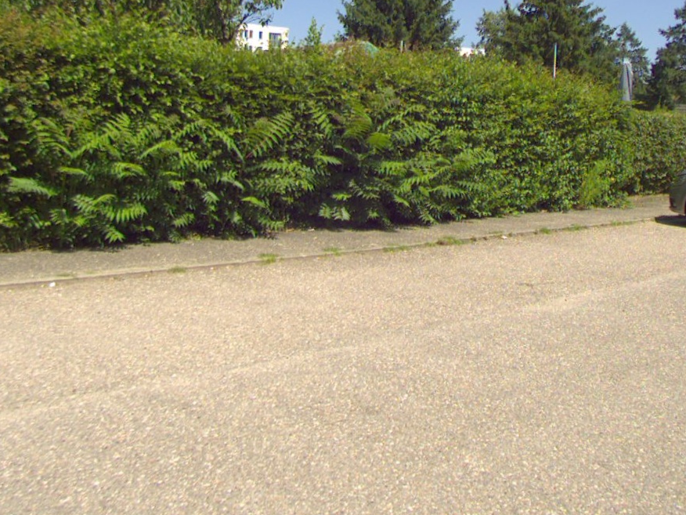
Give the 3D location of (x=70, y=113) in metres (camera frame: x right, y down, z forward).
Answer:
(-2.79, -1.42, 7.83)

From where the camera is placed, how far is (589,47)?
41359 mm

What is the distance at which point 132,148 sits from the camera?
8.35 m

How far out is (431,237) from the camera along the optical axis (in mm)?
9880

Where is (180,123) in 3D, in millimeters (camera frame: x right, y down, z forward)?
(-1896, -1500, 8947)

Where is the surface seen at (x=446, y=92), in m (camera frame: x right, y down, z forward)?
(1.54, -2.35, 11.37)

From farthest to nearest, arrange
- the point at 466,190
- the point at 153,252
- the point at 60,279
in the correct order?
the point at 466,190, the point at 153,252, the point at 60,279

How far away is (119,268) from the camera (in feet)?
23.6

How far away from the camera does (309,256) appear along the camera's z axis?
834 cm

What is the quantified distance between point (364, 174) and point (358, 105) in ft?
3.20

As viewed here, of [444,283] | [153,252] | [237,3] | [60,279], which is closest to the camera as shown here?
[60,279]

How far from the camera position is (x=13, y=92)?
7.56 m

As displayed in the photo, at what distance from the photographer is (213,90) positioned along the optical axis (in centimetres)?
910

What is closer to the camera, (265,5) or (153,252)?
(153,252)

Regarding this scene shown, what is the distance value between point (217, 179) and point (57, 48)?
230 centimetres

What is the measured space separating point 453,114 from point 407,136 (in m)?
1.19

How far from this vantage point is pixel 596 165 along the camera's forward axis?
14528 mm

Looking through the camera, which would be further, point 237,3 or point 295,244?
point 237,3

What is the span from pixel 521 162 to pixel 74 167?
797 cm

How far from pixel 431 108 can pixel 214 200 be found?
4060 millimetres

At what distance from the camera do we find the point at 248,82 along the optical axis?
941 centimetres

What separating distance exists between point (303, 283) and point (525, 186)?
7.47 m

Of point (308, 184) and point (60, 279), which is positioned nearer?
point (60, 279)
